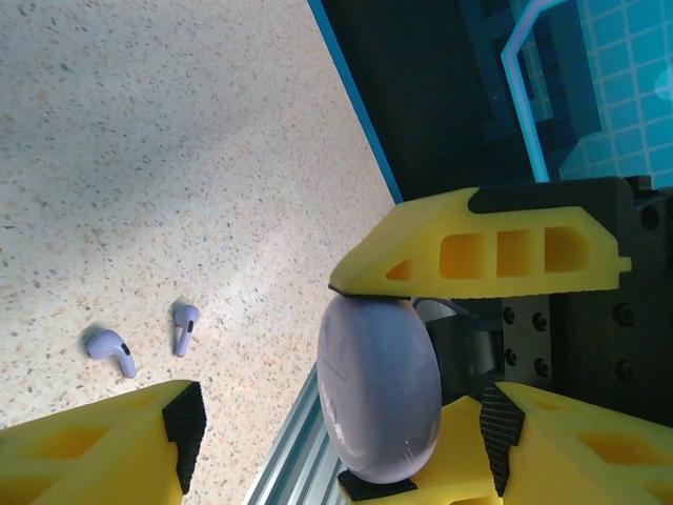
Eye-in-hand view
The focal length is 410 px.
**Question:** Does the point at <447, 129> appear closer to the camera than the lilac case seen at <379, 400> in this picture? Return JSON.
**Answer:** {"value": false}

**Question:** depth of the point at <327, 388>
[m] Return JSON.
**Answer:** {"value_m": 0.11}

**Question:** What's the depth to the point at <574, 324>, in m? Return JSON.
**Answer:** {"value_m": 0.13}

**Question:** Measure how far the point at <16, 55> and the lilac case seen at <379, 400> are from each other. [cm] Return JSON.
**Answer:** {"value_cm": 26}

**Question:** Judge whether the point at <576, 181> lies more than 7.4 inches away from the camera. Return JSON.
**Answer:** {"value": false}

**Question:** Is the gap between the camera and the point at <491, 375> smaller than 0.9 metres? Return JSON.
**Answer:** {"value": true}

